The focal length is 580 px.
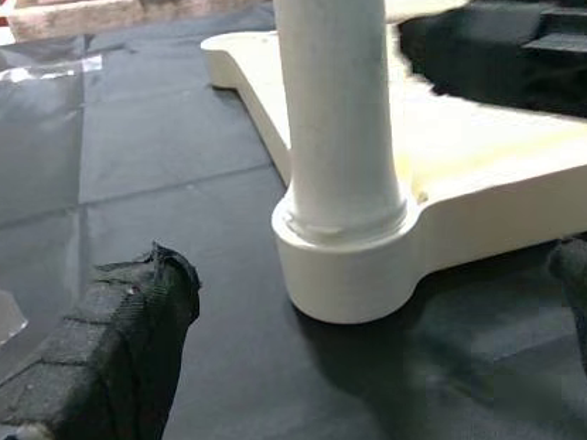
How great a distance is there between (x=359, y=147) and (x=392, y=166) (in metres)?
0.02

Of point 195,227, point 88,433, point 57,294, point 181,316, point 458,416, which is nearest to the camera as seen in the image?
point 88,433

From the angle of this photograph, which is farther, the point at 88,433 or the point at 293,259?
the point at 293,259

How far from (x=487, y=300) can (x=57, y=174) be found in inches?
11.10

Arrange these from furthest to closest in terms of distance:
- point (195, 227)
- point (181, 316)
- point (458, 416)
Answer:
point (195, 227) → point (458, 416) → point (181, 316)

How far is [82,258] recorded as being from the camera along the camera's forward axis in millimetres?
284

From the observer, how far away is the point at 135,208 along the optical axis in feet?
1.06

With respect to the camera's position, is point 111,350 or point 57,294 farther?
point 57,294

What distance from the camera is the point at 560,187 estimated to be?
0.22 meters

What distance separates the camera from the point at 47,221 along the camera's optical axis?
324mm

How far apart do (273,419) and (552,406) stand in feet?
0.28

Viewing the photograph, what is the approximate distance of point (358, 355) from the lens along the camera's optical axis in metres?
0.20

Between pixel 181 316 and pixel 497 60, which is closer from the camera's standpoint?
pixel 181 316

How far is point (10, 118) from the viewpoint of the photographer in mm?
495

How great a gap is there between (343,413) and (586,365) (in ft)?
0.34

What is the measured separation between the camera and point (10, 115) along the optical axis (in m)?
0.50

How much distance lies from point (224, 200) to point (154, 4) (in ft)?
3.09

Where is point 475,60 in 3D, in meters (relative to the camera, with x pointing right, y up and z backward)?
(0.046, 0.041, -0.144)

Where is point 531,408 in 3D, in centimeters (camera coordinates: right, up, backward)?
(7.2, -5.7, -16.9)

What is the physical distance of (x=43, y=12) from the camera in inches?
42.94

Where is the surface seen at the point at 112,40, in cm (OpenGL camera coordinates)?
(-22.2, 22.1, -73.1)

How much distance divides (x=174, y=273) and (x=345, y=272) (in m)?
0.11

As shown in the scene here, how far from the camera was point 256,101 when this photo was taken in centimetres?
38.5
